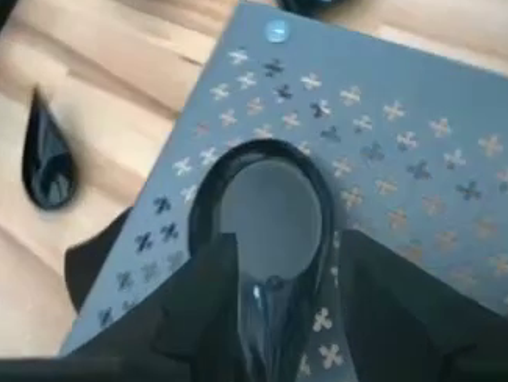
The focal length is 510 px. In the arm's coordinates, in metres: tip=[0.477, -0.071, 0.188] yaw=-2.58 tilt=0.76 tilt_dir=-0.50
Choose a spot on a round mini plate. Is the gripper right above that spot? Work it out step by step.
Round mini plate: pixel (268, 207)
Going straight down, the gripper lands at: (408, 291)
Error right in the image ≈ -0.025 m
Error up in the image ≈ 0.022 m
Image right, in the arm's axes = (cos(yaw), sin(yaw)) = (cos(-2.58), sin(-2.58)) = (-0.846, -0.533)
Image up, in the arm's axes = (-sin(yaw), cos(yaw)) = (0.533, -0.846)
Move = error right × image right + error up × image up = -0.025 × (-0.846, -0.533) + 0.022 × (0.533, -0.846) = (0.033, -0.005) m
Target = tip + move = (0.477, -0.071) + (0.033, -0.005) = (0.510, -0.076) m
Length of the move = √(0.033² + (-0.005)²) = 0.033 m
Lined up (within 0.02 m)? 0.033 ≥ 0.02, so no
